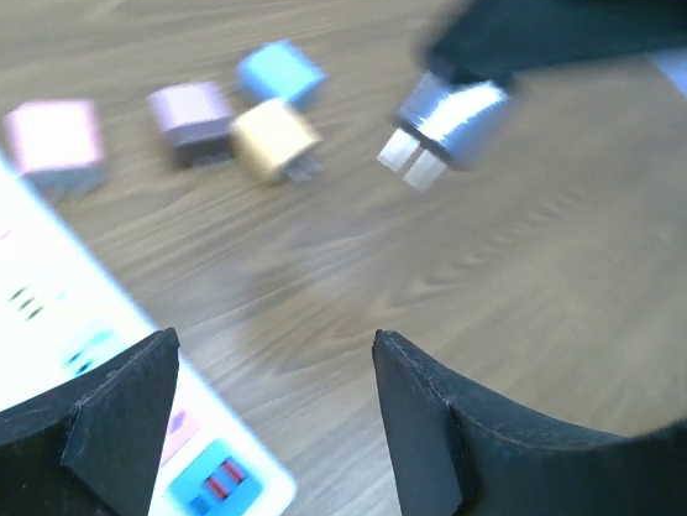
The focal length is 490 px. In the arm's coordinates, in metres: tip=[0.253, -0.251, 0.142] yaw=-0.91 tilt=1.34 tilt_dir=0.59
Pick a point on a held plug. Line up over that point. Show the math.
Held plug: at (449, 118)
Spot straight below the gripper: (223, 405)
Gap right in the picture ~ 0.050 m
Gap up in the picture ~ 0.070 m
Picture right, in the arm's axes = (cos(yaw), sin(yaw)) = (cos(-0.91), sin(-0.91)) = (0.614, -0.790)
Picture up, in the arm's axes = (-sin(yaw), cos(yaw)) = (0.790, 0.614)
Move = gap right * picture right + gap up * picture up = 0.050 * (0.614, -0.790) + 0.070 * (0.790, 0.614) = (0.086, 0.003) m
Target = tip + move = (0.253, -0.251) + (0.086, 0.003) = (0.339, -0.248) m
Length of the move = sqrt(0.086**2 + 0.003**2) = 0.086 m
Lined up to begin with (within 0.02 m)? 0.086 >= 0.02, so no
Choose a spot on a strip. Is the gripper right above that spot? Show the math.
Strip: at (9, 293)
Spot straight below the gripper: (223, 405)
Gap right in the picture ~ -0.105 m
Gap up in the picture ~ 0.046 m
Picture right, in the arm's axes = (cos(yaw), sin(yaw)) = (cos(-0.91), sin(-0.91)) = (0.614, -0.790)
Picture up, in the arm's axes = (-sin(yaw), cos(yaw)) = (0.790, 0.614)
Move = gap right * picture right + gap up * picture up = -0.105 * (0.614, -0.790) + 0.046 * (0.790, 0.614) = (-0.028, 0.111) m
Target = tip + move = (0.253, -0.251) + (-0.028, 0.111) = (0.225, -0.140) m
Length of the move = sqrt((-0.028)**2 + 0.111**2) = 0.114 m
Lined up (within 0.02 m)? 0.114 >= 0.02, so no
